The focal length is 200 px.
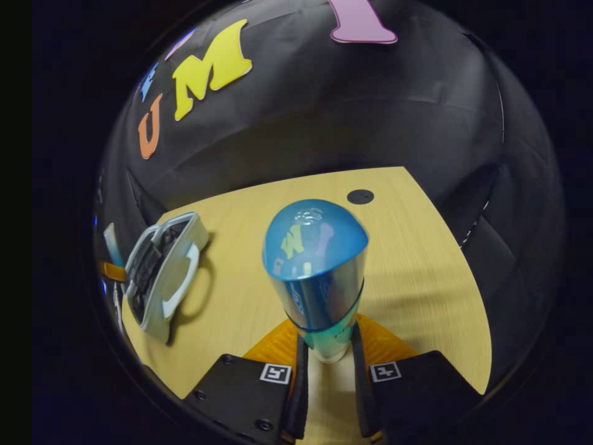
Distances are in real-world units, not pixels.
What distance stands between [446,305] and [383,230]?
180 mm

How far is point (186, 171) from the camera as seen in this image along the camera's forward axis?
644 mm

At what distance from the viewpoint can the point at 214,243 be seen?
16.68 inches

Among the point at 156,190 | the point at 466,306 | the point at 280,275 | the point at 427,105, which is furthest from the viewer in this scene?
the point at 156,190

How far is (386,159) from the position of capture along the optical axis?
54.6cm

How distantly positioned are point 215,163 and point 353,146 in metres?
0.450

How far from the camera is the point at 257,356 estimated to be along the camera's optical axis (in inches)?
3.17

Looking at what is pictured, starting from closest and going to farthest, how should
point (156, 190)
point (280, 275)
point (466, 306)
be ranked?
1. point (280, 275)
2. point (466, 306)
3. point (156, 190)

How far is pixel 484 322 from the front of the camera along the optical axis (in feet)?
0.459

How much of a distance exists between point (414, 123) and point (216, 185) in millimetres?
678

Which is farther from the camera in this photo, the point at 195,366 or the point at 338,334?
the point at 195,366

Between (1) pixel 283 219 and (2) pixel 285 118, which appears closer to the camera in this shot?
(1) pixel 283 219

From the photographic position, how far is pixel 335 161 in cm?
58.3

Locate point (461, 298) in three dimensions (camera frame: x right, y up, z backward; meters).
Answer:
(0.215, -0.110, -0.182)

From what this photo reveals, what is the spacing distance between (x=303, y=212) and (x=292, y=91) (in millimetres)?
559

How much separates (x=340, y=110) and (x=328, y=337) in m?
0.582

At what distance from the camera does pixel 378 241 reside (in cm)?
30.8

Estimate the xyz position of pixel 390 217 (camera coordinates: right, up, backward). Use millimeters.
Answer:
(173, 14, -347)

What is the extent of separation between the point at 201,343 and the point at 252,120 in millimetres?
624

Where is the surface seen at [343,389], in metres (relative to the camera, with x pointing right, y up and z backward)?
(0.041, -0.199, -0.138)

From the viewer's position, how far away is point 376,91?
0.413 meters

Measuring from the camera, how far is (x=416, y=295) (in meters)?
0.214
